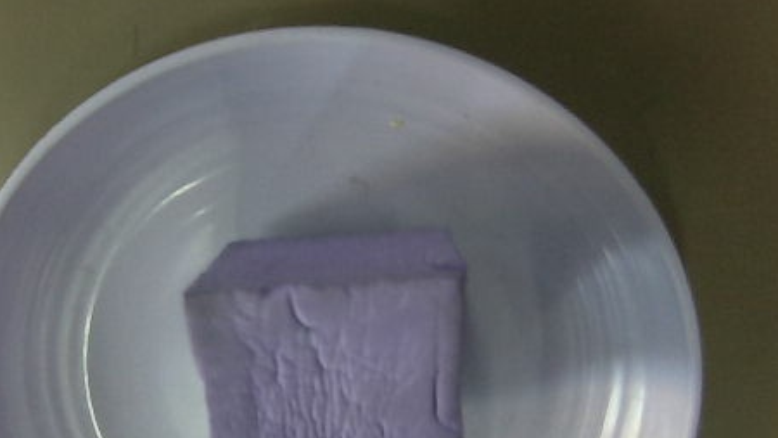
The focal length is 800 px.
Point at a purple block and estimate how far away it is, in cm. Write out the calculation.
Pixel: (334, 390)
Edge pixels: (208, 400), (459, 394)
Size in pixels = √((459 - 208)² + (400 - 394)²) = 251 px
Real size ≈ 5.5 cm
Distance from the camera = focal length · real size / size in pixels = 800 · 5.5 / 251 = 17.5 cm
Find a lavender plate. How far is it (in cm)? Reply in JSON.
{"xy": [66, 305], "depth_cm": 22.8}
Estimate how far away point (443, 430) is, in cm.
17.5
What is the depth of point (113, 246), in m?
0.224
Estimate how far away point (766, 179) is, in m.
0.214
